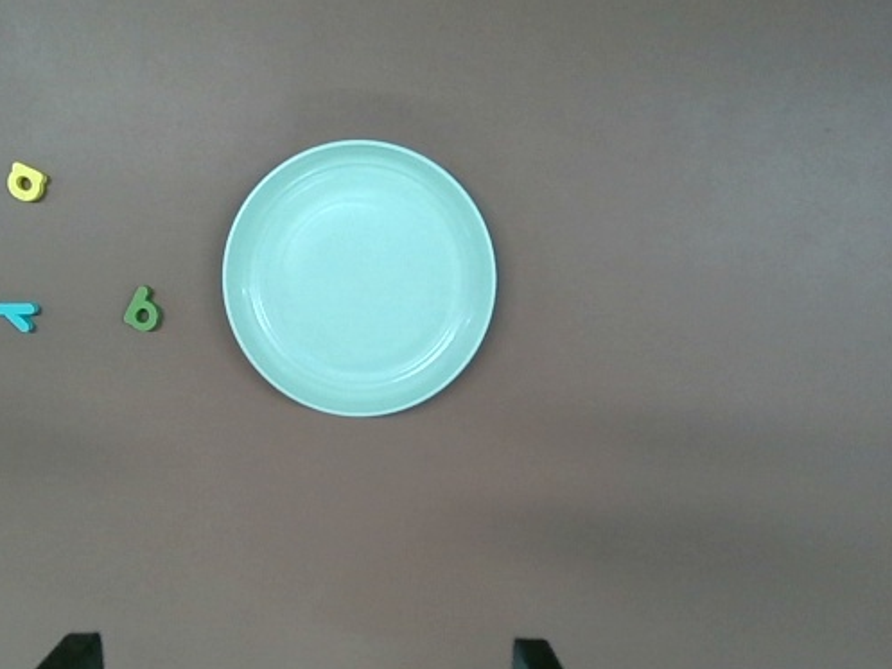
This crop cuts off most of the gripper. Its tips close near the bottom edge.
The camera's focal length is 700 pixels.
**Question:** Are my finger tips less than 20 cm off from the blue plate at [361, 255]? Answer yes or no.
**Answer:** no

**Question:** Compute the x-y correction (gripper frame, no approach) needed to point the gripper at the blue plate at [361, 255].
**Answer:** right: 1.6 cm, up: 12.6 cm

